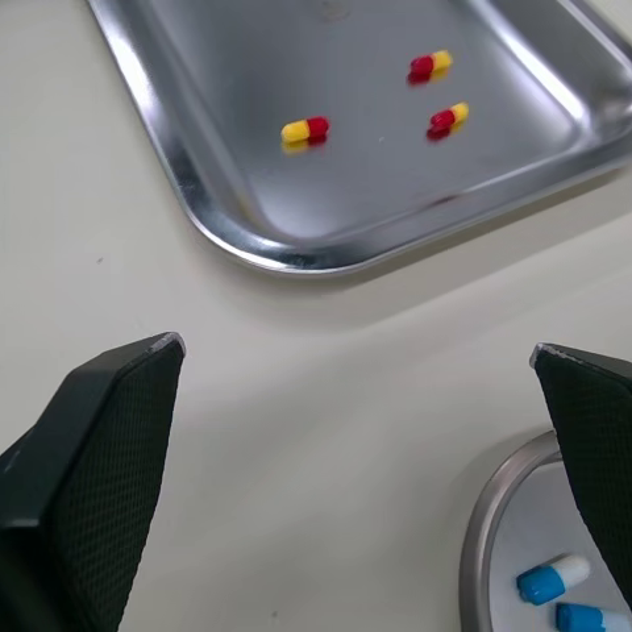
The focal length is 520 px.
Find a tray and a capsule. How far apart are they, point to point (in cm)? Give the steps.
Tray: pixel (568, 104), depth: about 23.7 cm
Capsule: pixel (311, 128), depth: about 21.3 cm
Offset in the image plane: about 12.0 cm
Depth offset = 23.7 - 21.3 = 2.4 cm
Distance = sqrt(offset in the image plane^2 + depth offset^2) = sqrt(12.0^2 + 2.4^2) = 12.2 cm
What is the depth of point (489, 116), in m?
0.23
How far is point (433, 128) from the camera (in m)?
0.22
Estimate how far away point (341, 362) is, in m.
0.18
